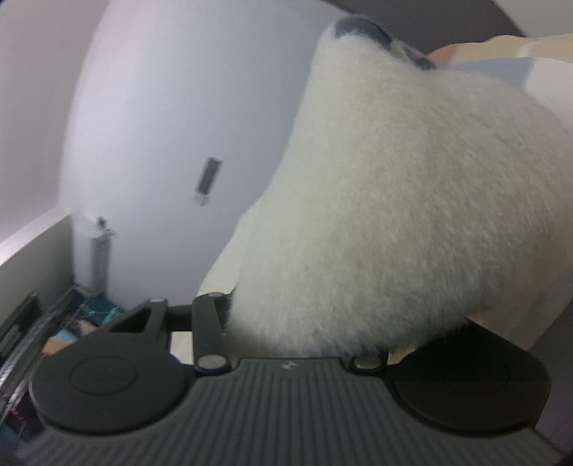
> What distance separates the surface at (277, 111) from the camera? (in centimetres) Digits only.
144.1
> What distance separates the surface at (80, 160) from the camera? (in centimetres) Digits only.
154.2
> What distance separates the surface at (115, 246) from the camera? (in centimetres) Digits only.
183.6
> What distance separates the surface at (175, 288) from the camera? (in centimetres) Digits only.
197.0
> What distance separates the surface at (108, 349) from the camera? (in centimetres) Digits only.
5.2
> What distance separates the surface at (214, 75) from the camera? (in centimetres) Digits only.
134.7
